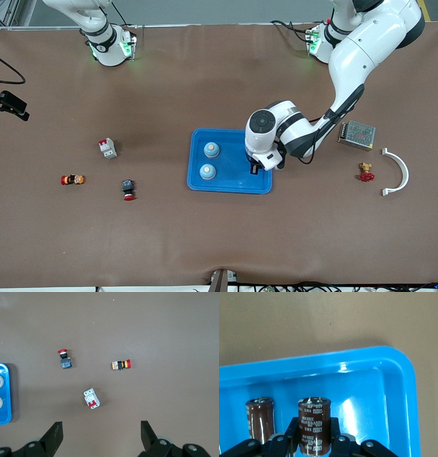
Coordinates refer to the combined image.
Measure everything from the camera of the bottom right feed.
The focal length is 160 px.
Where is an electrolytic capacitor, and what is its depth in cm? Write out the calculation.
Location: (314, 427)
Edge pixels: (314, 397), (315, 456)
Apparent size = √((315 - 314)² + (456 - 397)²) = 59 px
Physical size ≈ 5.0 cm
Distance from the camera = focal length × physical size / apparent size = 160 × 5.0 / 59 = 13.6 cm
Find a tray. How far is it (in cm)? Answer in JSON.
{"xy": [397, 395], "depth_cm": 18.1}
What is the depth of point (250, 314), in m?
0.19
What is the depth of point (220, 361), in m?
0.19
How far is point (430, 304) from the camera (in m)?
0.19
